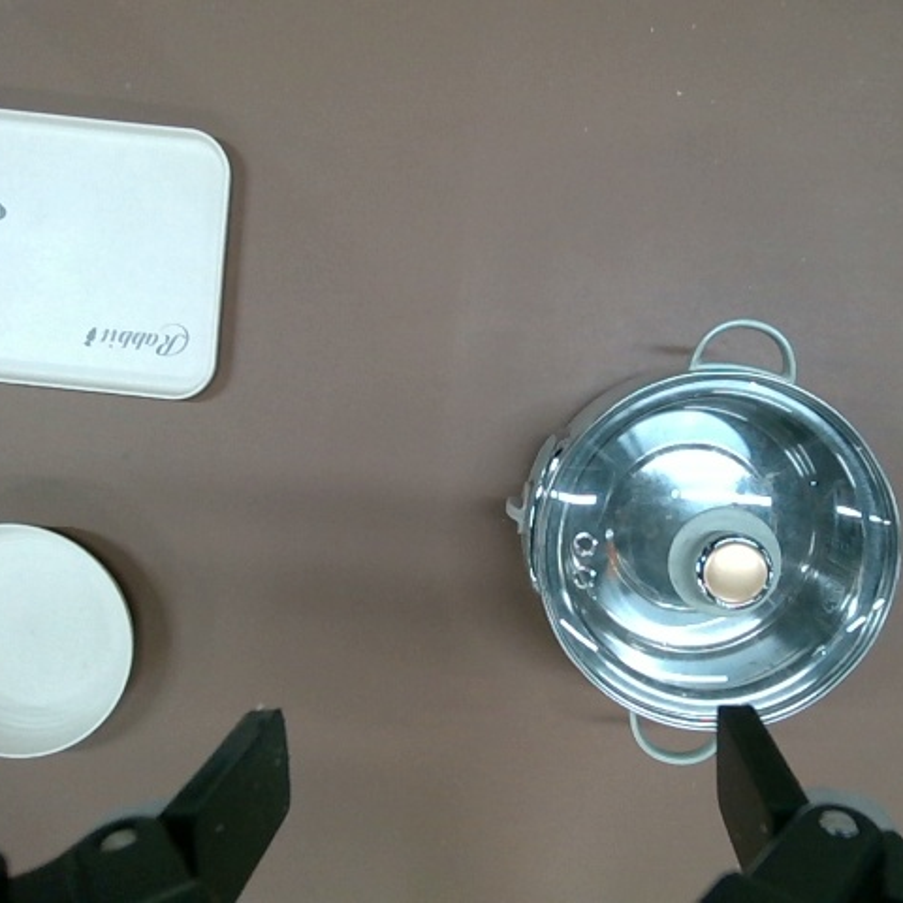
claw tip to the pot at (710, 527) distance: 29.8 centimetres
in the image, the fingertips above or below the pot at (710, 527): below
